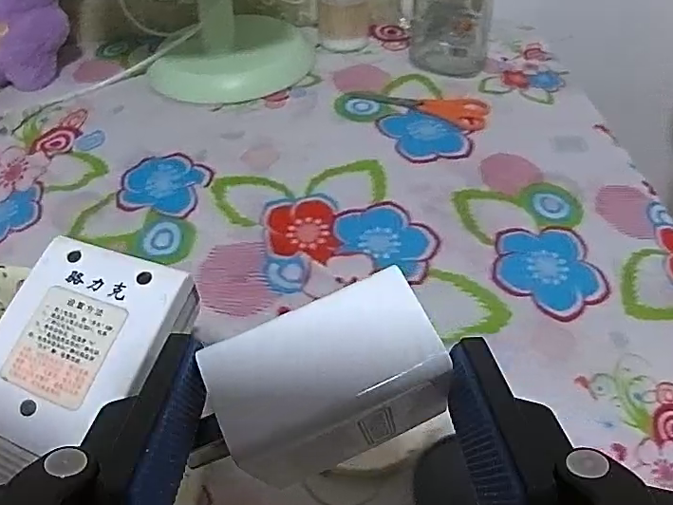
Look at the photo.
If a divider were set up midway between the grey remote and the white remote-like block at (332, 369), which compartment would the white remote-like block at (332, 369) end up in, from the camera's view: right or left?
right
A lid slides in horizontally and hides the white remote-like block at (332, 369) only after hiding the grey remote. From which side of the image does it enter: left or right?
left
